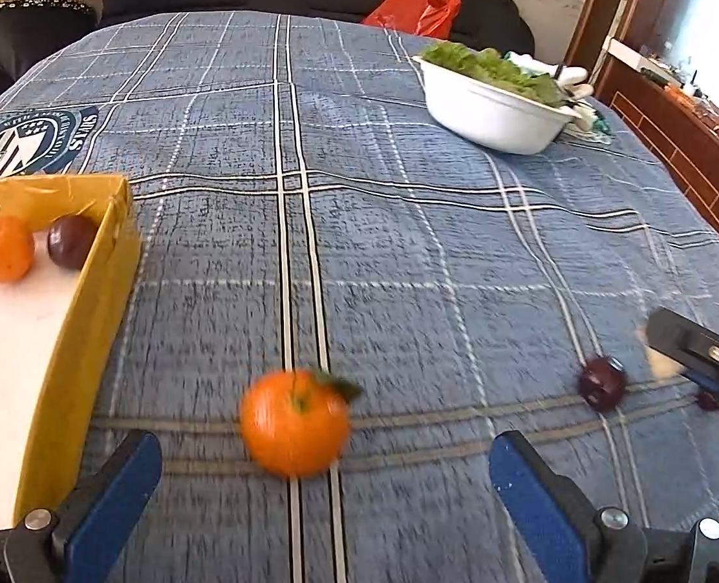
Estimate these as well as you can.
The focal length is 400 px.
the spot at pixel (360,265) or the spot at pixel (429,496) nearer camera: The spot at pixel (429,496)
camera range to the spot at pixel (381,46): 46.3cm
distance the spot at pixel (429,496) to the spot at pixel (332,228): 14.5cm
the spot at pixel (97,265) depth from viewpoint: 12.6cm
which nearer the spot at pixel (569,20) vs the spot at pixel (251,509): The spot at pixel (251,509)
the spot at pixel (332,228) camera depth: 21.8cm
